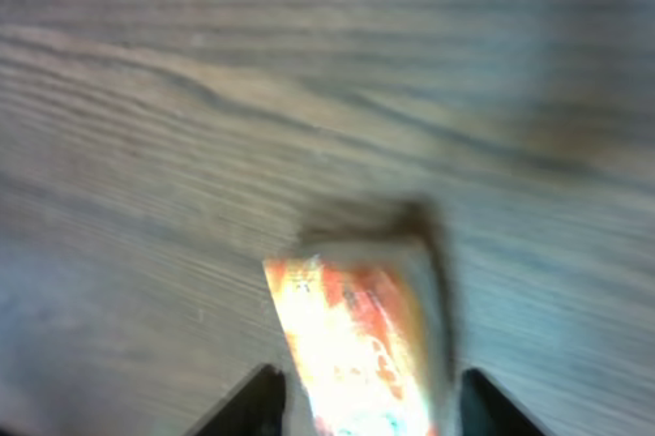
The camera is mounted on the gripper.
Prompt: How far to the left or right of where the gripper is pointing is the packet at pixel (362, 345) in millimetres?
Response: left 6 mm

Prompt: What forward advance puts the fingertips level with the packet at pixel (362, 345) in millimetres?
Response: 31 mm

